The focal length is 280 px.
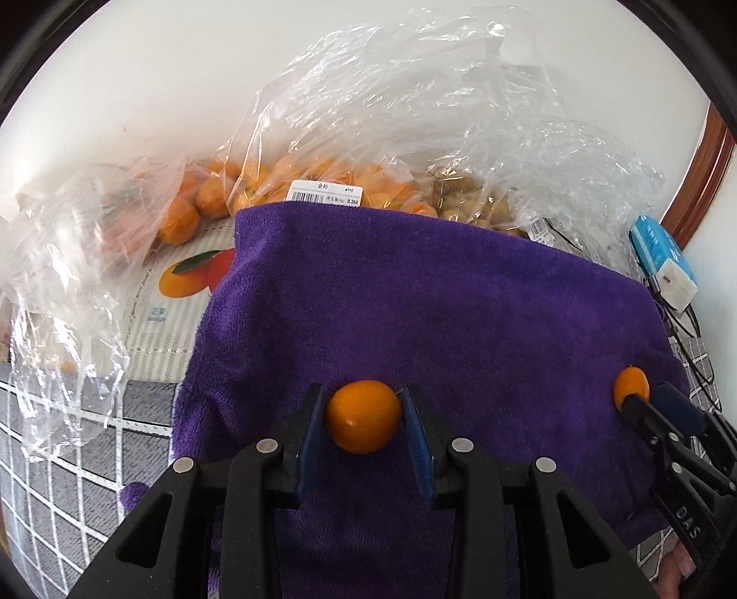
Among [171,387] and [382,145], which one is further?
[382,145]

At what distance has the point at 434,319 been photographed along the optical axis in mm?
165

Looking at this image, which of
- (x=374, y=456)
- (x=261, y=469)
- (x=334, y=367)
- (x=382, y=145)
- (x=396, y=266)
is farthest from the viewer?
(x=382, y=145)

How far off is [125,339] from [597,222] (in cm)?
45.4

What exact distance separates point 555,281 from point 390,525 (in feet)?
0.640

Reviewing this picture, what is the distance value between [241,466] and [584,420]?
19.0 centimetres

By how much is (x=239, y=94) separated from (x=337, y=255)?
202mm

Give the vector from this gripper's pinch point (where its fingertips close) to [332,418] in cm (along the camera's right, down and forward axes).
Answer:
(-1.2, 0.3, -2.5)

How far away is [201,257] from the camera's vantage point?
0.191m

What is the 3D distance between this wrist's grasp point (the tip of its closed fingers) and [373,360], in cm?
2.3

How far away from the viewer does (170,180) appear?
162mm

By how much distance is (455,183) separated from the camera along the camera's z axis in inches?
8.18

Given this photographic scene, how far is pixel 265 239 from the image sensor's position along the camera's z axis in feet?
0.487

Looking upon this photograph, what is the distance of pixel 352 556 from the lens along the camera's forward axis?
92mm

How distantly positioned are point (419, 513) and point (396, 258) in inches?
5.64

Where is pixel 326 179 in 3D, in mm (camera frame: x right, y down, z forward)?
(-28, -102, 188)

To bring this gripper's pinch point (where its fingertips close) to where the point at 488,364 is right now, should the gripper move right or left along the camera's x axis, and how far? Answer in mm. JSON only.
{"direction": "right", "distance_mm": 72}

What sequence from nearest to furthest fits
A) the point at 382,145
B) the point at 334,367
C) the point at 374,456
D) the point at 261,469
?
the point at 261,469 < the point at 374,456 < the point at 334,367 < the point at 382,145

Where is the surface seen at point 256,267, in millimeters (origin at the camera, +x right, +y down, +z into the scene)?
(-55, -27, 137)

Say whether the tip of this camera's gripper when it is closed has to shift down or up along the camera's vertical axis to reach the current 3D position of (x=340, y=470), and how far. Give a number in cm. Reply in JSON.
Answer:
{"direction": "down", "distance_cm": 3.3}

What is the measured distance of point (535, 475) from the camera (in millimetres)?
60

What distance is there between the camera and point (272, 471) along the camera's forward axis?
0.069 meters

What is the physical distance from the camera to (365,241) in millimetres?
168

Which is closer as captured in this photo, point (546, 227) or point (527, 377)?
point (527, 377)

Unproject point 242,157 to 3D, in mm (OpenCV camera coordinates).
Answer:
(-98, -131, 187)

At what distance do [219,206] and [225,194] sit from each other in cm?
1.3

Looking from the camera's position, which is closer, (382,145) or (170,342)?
(170,342)
